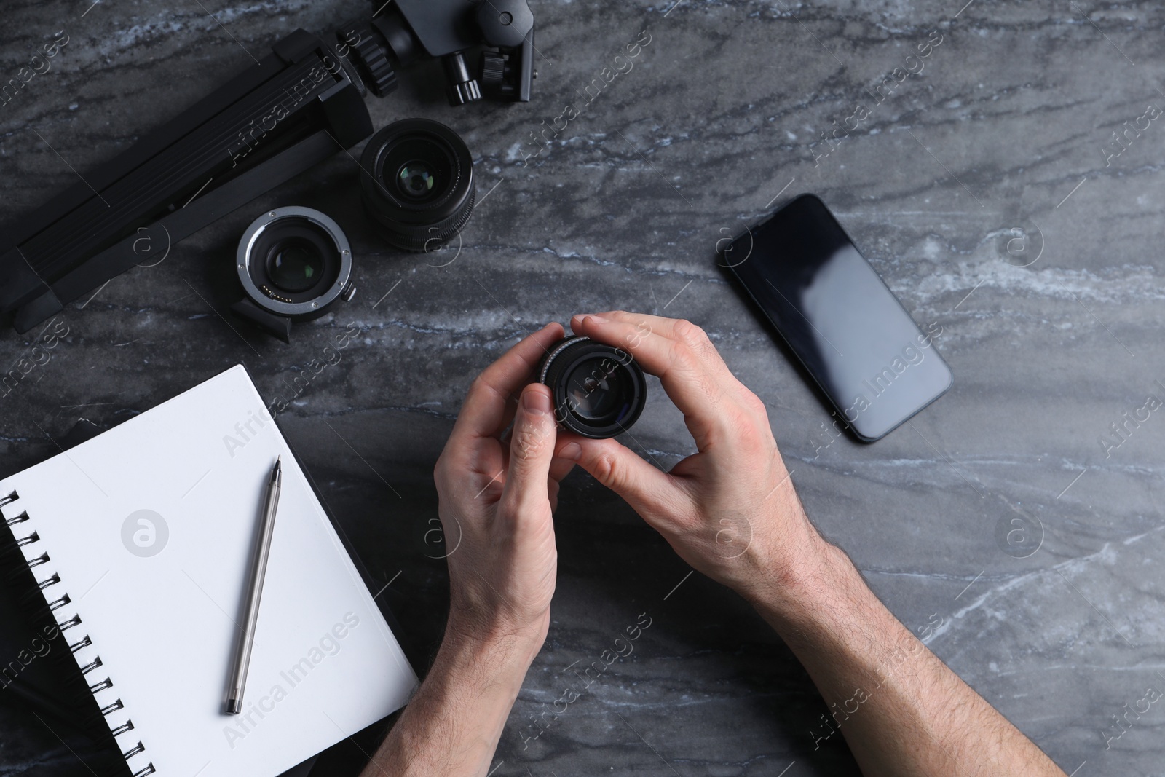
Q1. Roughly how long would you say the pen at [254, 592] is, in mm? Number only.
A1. 134

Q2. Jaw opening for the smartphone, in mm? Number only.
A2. 68

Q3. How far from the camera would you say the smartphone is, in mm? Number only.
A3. 521

